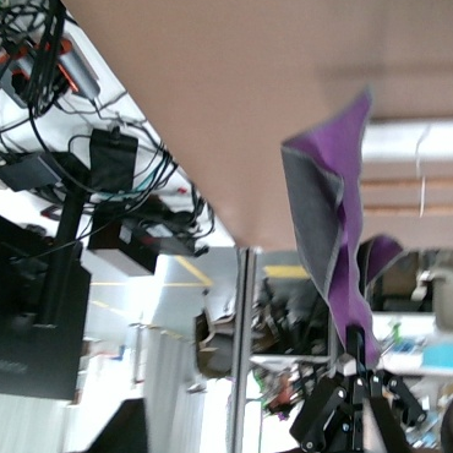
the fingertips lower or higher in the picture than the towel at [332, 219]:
lower
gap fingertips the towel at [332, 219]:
287 mm
